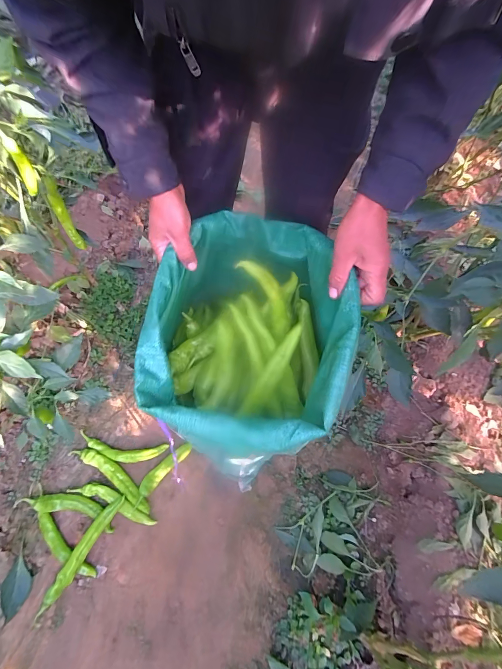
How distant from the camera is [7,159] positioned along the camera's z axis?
537mm

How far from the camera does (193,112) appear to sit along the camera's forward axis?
1.576 feet

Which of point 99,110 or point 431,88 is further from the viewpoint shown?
point 99,110

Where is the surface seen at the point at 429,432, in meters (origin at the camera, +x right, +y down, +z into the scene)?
(0.462, 0.254, 0.817)

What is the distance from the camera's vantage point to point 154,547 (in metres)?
0.80

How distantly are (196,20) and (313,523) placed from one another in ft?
2.99

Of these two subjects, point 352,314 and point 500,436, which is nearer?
point 352,314

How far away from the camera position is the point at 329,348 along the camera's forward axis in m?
0.45

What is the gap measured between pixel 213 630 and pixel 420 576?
0.47 metres

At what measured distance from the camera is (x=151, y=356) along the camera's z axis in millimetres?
469

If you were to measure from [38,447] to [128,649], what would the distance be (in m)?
0.53

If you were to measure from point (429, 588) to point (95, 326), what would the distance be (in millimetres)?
1124

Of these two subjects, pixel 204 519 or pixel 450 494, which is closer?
pixel 450 494

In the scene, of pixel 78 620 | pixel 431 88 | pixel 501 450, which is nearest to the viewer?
pixel 431 88

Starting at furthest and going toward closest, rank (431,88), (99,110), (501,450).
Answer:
(501,450) → (99,110) → (431,88)

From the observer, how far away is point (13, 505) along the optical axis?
826 millimetres

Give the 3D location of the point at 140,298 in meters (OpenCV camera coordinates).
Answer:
(-0.400, -0.129, 1.135)

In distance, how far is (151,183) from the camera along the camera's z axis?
44.6cm

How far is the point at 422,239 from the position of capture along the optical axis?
1.19m

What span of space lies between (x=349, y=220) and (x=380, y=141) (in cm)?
9.5

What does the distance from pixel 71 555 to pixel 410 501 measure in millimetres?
818

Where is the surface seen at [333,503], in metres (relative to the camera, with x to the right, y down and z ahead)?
(0.211, 0.428, 0.801)

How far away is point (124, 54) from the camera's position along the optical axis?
37.3 cm
